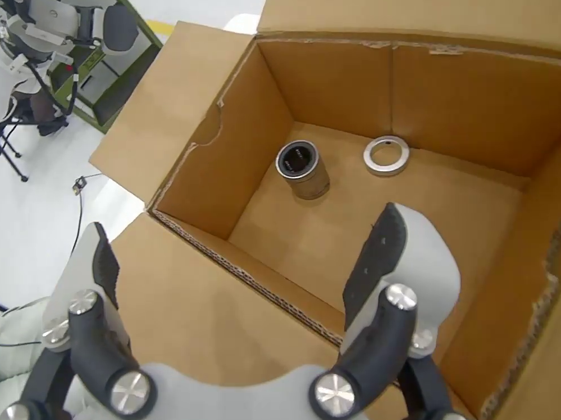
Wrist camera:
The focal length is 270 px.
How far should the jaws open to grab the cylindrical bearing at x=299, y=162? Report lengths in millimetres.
46 mm
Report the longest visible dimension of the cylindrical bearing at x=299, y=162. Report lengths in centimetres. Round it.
8 cm
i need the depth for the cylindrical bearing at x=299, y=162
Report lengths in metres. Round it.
0.34 m
